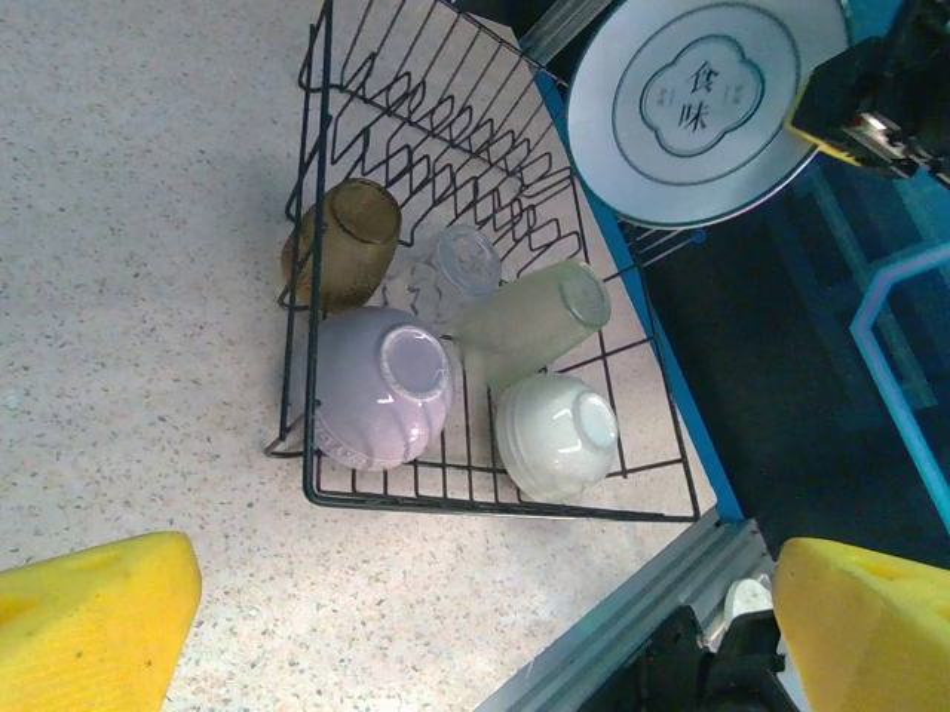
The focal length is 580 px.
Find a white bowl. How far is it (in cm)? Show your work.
Location: (557, 435)
Opposite edges: (496, 436), (616, 436)
Apparent size = 616 - 496 = 120 px
Physical size ≈ 9.8 cm
Depth = focal length * physical size / apparent size = 580 * 9.8 / 120 = 47.4 cm
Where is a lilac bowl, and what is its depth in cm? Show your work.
Location: (382, 389)
Opposite edges: (382, 470), (387, 308)
Apparent size = sqrt((387 - 382)^2 + (470 - 308)^2) = 162 px
Physical size ≈ 10.5 cm
Depth = focal length * physical size / apparent size = 580 * 10.5 / 162 = 37.6 cm
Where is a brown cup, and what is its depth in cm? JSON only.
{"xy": [345, 238], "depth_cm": 36.6}
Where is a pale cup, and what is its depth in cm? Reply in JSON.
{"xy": [535, 319], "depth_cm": 43.5}
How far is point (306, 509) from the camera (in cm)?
38.2
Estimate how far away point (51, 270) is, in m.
0.334
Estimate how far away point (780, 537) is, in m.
0.732
